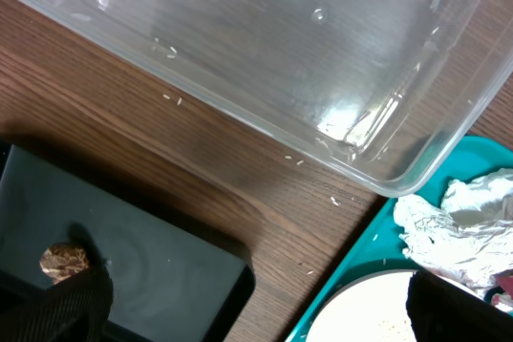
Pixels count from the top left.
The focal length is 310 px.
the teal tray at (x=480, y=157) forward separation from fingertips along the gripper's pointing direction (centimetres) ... 17
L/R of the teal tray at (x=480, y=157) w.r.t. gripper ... right
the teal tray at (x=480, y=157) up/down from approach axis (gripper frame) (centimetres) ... down 3
